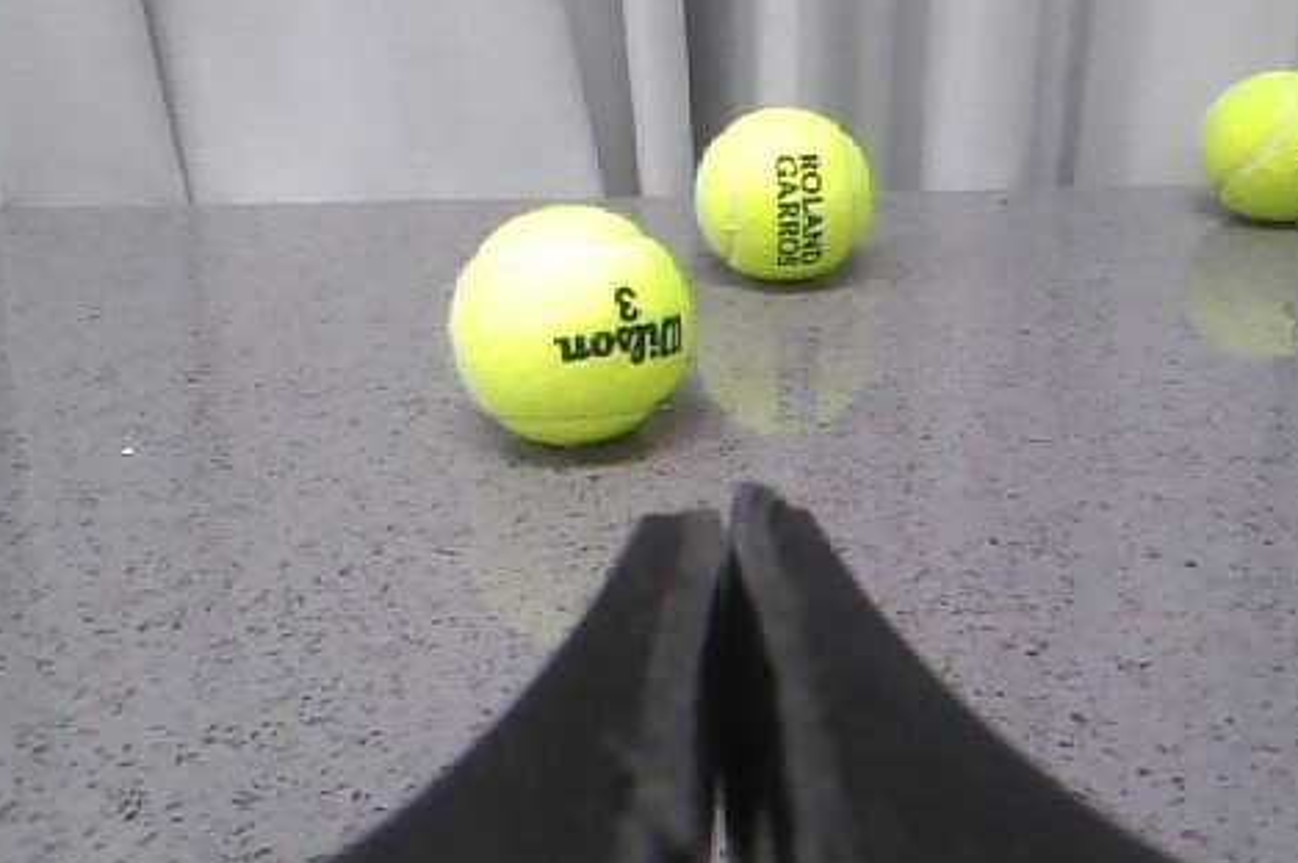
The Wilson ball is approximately 68 mm in width.
